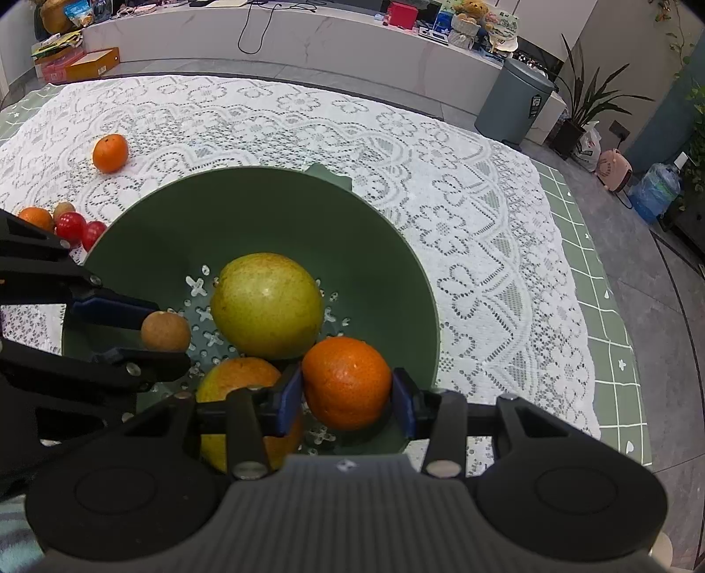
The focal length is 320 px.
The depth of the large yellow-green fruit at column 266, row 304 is 17 centimeters.
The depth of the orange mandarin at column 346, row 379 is 13 centimeters.
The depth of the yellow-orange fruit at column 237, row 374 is 16 centimeters.
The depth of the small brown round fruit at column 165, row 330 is 15 centimeters.
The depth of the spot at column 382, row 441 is 14 centimeters.
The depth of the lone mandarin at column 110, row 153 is 25 centimeters.
